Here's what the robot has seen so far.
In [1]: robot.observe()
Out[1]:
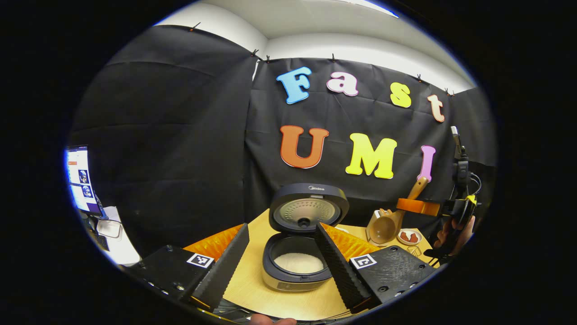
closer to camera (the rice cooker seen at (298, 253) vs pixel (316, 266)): Pixel (316, 266)
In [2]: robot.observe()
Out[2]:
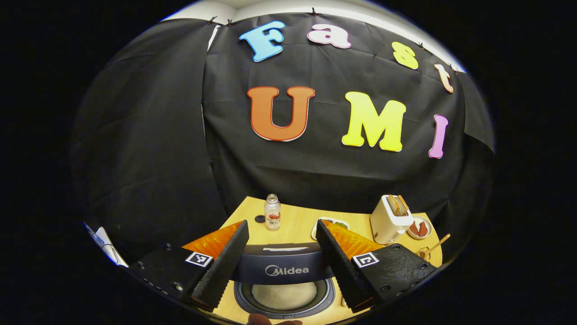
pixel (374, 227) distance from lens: 46.4 cm
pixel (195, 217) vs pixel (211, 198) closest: Pixel (195, 217)
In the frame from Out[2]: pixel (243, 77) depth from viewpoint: 59.1 cm
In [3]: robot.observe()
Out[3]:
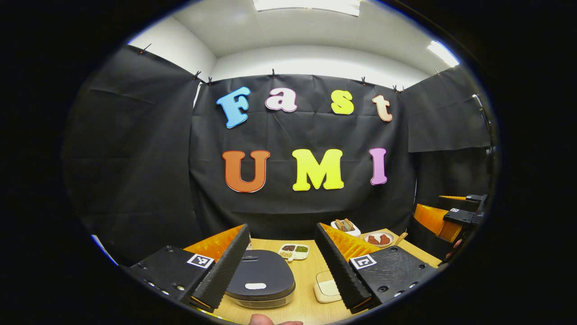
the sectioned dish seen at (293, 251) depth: 60.0 cm
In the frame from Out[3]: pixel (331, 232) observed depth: 11.5 cm
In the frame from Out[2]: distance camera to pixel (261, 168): 72.9 cm
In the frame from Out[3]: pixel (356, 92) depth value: 96.4 cm
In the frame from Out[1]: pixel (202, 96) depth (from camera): 60.7 cm
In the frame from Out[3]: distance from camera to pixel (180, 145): 74.5 cm
